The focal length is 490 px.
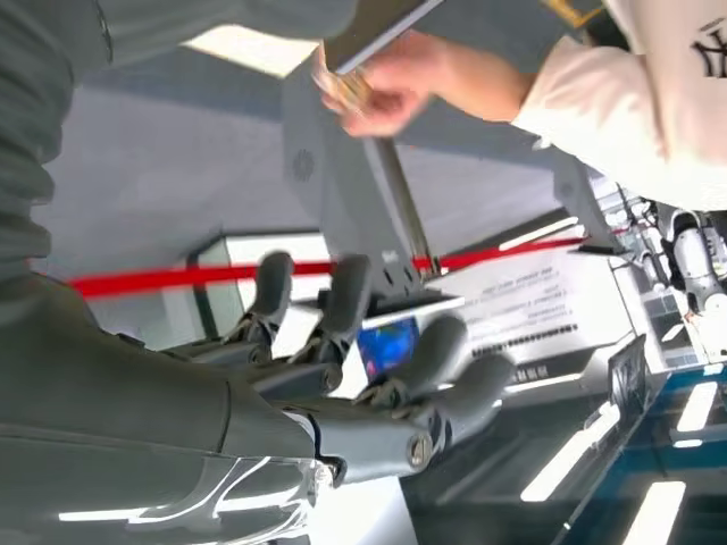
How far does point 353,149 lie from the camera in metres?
1.546

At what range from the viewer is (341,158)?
149.3 centimetres

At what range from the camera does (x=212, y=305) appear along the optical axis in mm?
3415

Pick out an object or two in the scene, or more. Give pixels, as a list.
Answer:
- thin yellowish card (353, 90)

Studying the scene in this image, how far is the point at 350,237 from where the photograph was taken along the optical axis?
1453 millimetres

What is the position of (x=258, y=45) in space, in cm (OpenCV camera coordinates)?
(-11.3, -24.5, 53.3)

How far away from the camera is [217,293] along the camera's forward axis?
341.0cm

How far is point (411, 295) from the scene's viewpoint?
145.7cm

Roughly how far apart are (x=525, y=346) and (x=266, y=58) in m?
6.278

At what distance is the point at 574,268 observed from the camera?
6.090 metres

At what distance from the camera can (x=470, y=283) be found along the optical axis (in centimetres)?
664.4

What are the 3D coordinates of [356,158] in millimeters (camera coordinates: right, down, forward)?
(-21, -357, 1539)
